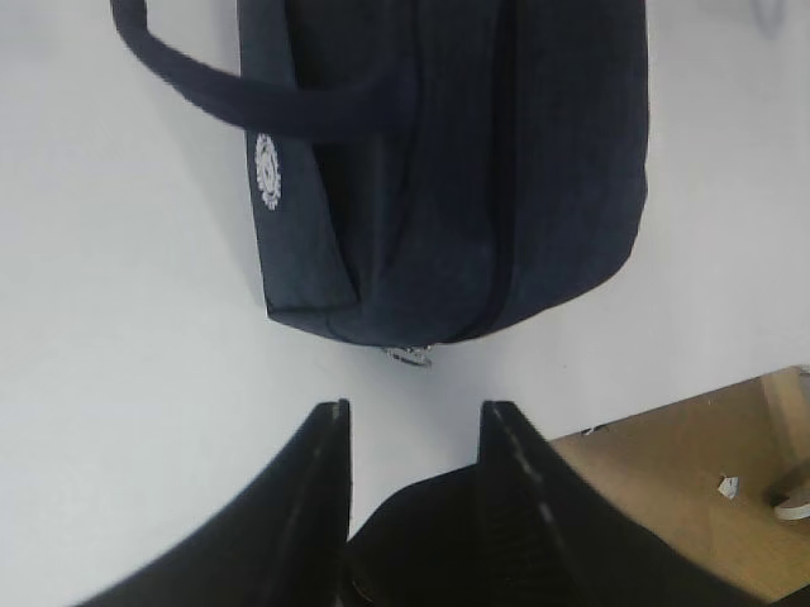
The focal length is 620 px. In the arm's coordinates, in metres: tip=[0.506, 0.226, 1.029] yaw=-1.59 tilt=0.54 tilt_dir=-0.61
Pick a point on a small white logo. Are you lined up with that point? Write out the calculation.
Small white logo: at (268, 171)
Where the gripper would land: (270, 365)
Error right in the picture ≈ -0.010 m
Error up in the picture ≈ 0.100 m
Picture right, in the arm's axes = (cos(yaw), sin(yaw)) = (cos(-1.59), sin(-1.59)) = (-0.019, -1.000)
Picture up, in the arm's axes = (-sin(yaw), cos(yaw)) = (1.000, -0.019)
Move = error right · picture right + error up · picture up = -0.010 · (-0.019, -1.000) + 0.100 · (1.000, -0.019) = (0.100, 0.008) m
Target = tip + move = (0.506, 0.226) + (0.100, 0.008) = (0.606, 0.234) m
Length of the move = √(0.100² + 0.008²) = 0.100 m
Lined up (within 0.02 m)? 0.100 ≥ 0.02, so no
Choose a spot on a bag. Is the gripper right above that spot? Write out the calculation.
Bag: at (448, 148)
Where the gripper would land: (270, 365)
Error right in the picture ≈ 0.030 m
Error up in the picture ≈ 0.078 m
Picture right, in the arm's axes = (cos(yaw), sin(yaw)) = (cos(-1.59), sin(-1.59)) = (-0.019, -1.000)
Picture up, in the arm's axes = (-sin(yaw), cos(yaw)) = (1.000, -0.019)
Move = error right · picture right + error up · picture up = 0.030 · (-0.019, -1.000) + 0.078 · (1.000, -0.019) = (0.077, -0.031) m
Target = tip + move = (0.506, 0.226) + (0.077, -0.031) = (0.583, 0.195) m
Length of the move = √(0.077² + (-0.031)²) = 0.083 m
Lined up (within 0.02 m)? 0.083 ≥ 0.02, so no
